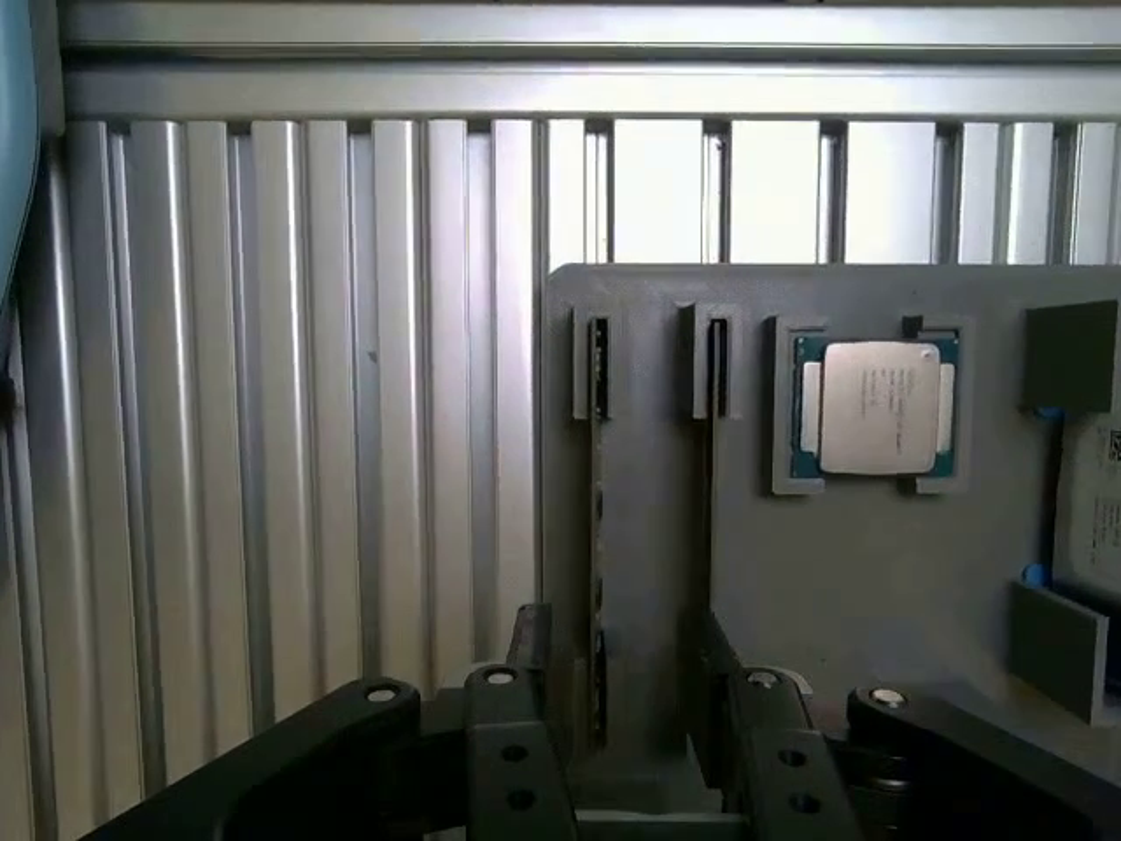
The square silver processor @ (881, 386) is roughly 3.7 cm across.
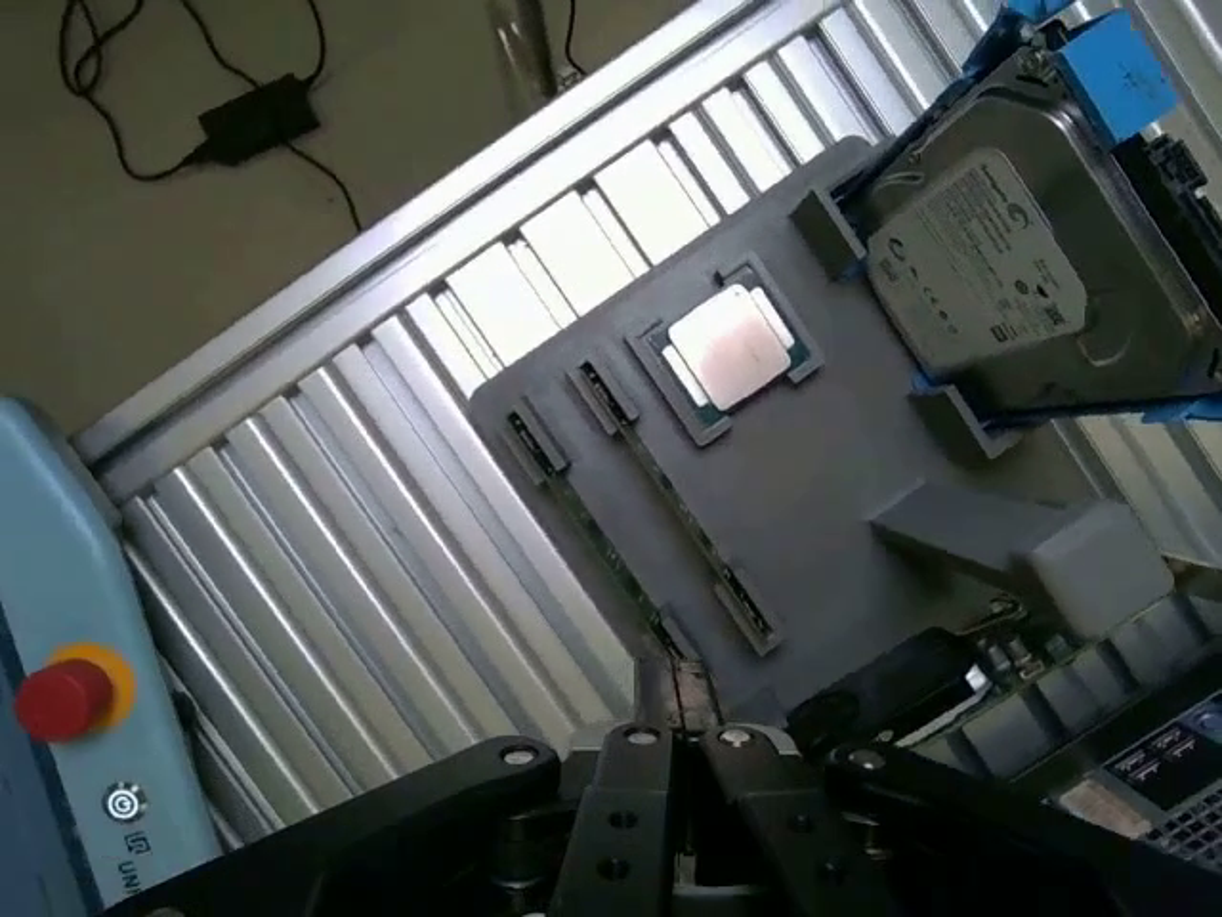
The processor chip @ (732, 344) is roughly 4.9 cm across.
